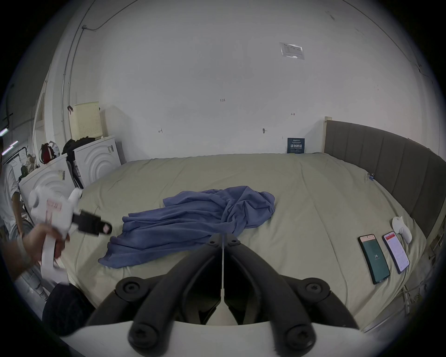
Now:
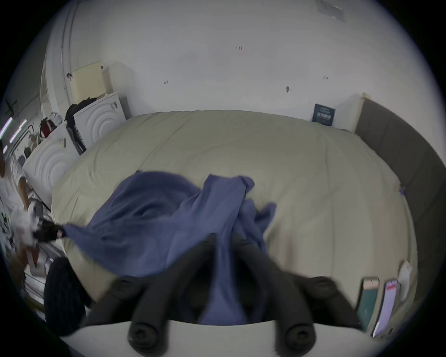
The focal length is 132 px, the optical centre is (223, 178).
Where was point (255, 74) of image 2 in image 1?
[236, 122]
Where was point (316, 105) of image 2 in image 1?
[289, 139]
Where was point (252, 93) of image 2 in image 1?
[236, 138]
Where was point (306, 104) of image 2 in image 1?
[280, 140]
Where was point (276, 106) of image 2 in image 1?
[255, 146]
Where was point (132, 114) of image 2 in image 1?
[126, 160]
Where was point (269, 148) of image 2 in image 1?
[258, 177]
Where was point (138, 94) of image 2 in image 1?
[133, 140]
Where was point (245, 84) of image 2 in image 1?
[229, 131]
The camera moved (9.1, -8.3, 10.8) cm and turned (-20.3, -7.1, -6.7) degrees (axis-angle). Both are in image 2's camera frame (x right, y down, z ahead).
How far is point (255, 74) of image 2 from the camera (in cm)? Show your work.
In image 1: (236, 122)
Lens distortion: too large to triangulate
Estimated depth ≈ 70.7 cm
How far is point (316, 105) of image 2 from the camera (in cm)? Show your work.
In image 1: (289, 139)
Lens distortion: too large to triangulate
Estimated depth ≈ 69.9 cm
